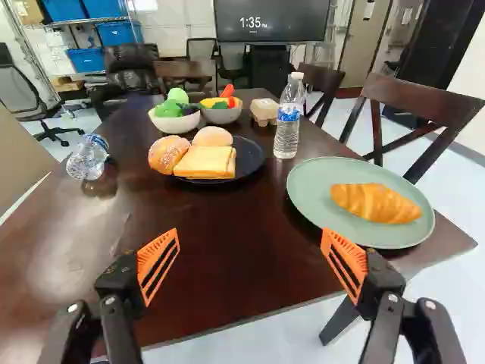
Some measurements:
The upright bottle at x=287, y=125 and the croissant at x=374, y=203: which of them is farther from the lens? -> the upright bottle
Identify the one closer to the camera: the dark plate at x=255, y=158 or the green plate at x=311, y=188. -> the green plate
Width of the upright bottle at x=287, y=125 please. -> 5.2 centimeters
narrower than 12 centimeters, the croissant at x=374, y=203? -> yes
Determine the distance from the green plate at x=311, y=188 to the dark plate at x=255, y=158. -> 16.6 centimeters
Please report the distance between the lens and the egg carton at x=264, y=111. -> 61.7 centimeters
